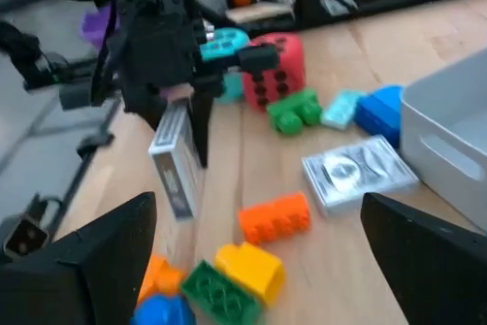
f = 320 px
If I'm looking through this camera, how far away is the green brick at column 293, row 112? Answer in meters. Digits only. 0.392
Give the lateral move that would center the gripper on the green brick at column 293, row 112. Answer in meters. right 0.065
